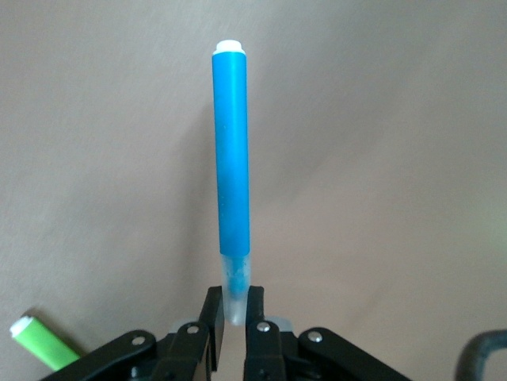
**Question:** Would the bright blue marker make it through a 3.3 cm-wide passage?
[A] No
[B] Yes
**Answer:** [B] Yes

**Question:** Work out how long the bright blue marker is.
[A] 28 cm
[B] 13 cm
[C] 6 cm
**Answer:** [B] 13 cm

